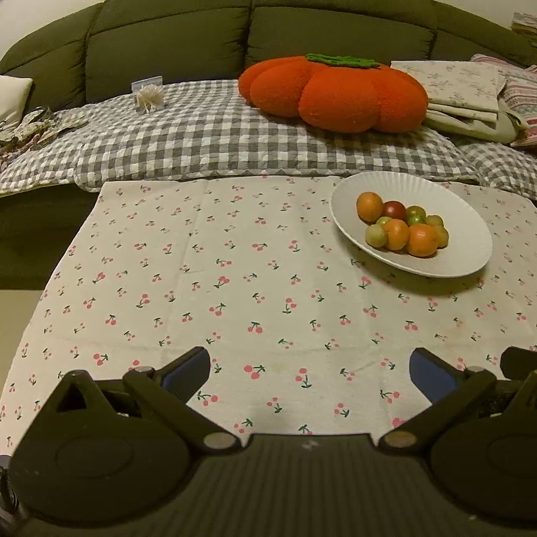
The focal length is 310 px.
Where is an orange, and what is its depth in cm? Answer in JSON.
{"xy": [422, 243], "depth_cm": 33.2}
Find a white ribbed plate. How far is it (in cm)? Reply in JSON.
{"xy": [468, 250], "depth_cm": 34.3}
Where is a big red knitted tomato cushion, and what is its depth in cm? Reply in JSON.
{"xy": [339, 93], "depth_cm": 41.2}
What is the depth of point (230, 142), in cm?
44.3
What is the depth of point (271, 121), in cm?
47.7
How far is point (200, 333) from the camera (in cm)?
27.0
